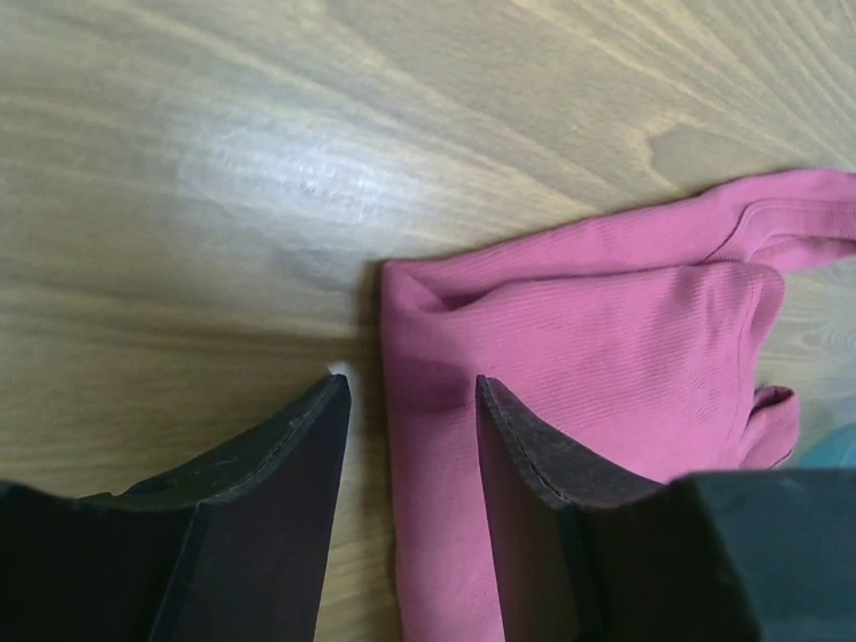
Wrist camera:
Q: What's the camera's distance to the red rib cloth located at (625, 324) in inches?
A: roughly 8.1 in
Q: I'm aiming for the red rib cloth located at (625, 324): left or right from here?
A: right
